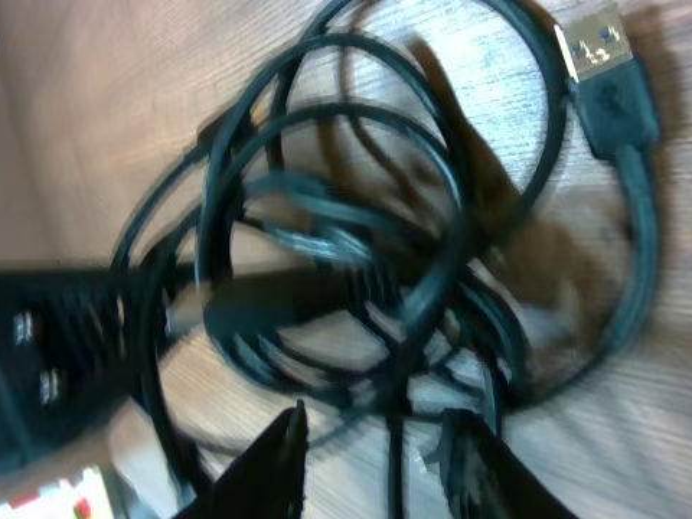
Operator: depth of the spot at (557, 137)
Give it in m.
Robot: Approximately 0.115 metres.
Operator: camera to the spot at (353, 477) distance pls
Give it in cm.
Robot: Approximately 23.2 centimetres.
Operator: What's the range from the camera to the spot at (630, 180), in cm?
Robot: Approximately 10.3 centimetres.
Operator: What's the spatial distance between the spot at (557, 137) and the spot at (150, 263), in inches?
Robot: Approximately 5.6 inches.
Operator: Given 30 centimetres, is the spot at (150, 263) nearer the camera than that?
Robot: Yes.
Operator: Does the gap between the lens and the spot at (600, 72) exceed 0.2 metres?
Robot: No.
